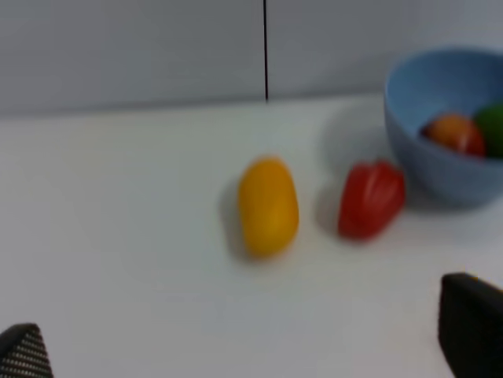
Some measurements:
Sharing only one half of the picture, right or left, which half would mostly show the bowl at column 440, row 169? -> right
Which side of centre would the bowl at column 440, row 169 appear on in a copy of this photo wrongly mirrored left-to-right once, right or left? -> left
